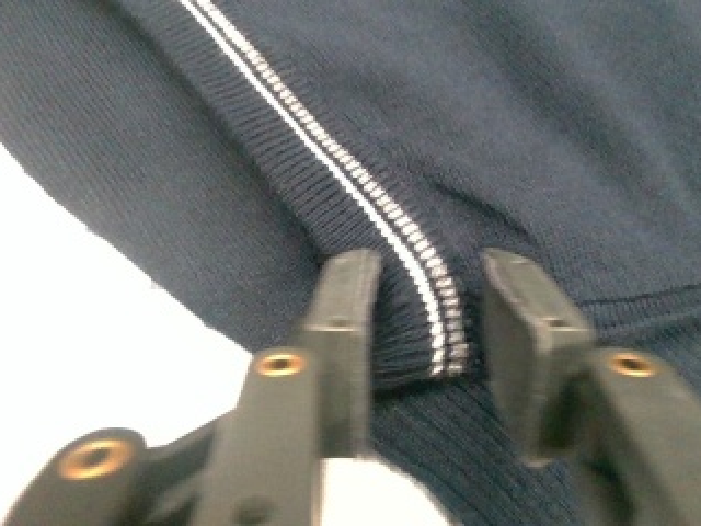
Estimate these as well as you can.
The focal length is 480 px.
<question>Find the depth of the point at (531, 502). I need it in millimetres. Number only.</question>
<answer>87</answer>
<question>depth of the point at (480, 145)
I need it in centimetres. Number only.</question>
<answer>12.9</answer>
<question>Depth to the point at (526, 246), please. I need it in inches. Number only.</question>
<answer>4.5</answer>
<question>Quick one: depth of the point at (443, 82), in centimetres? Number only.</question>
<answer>14.0</answer>
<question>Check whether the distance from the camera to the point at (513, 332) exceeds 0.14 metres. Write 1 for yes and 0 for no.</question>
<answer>0</answer>
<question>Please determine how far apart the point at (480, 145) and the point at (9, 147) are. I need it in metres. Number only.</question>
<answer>0.113</answer>
